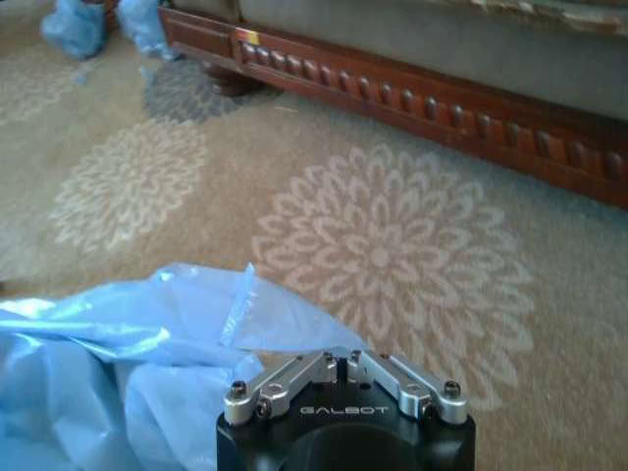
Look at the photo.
**Question:** distance from camera to the spot at x=556, y=257?
A: 23.0 cm B: 48.4 cm
**Answer:** B

**Question:** I'm trying to figure out if the spot at x=324, y=136 or the spot at x=520, y=398 is closer to the camera. Which?
A: the spot at x=324, y=136 B: the spot at x=520, y=398
**Answer:** B

**Question:** whats closer to the camera the spot at x=274, y=90 or the spot at x=101, y=25
A: the spot at x=274, y=90 B: the spot at x=101, y=25
**Answer:** A

**Question:** So which is further, the spot at x=564, y=212 or the spot at x=500, y=425?
A: the spot at x=564, y=212 B: the spot at x=500, y=425
**Answer:** A

**Question:** how far is it the spot at x=556, y=257 to the spot at x=274, y=90
A: 66.3 cm B: 31.4 cm
**Answer:** A

